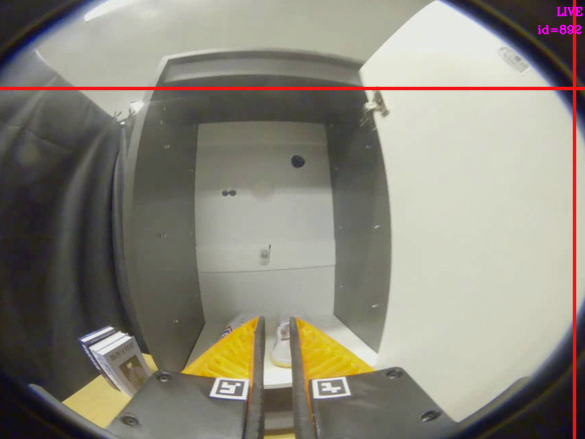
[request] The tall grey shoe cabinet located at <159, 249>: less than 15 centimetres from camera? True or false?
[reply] false
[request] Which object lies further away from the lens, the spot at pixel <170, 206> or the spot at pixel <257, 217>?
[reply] spot at pixel <257, 217>
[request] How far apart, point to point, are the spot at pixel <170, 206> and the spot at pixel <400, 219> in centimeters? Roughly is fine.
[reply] 36
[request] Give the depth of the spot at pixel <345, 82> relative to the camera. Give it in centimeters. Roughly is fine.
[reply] 31
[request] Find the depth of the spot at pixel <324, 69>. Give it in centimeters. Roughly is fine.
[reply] 30
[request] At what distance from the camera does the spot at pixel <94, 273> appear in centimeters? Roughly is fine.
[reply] 55
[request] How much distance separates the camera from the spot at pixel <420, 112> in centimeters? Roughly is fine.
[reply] 21
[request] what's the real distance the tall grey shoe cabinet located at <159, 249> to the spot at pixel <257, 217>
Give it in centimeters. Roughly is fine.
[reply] 29
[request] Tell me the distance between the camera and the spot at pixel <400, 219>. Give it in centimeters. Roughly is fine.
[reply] 28
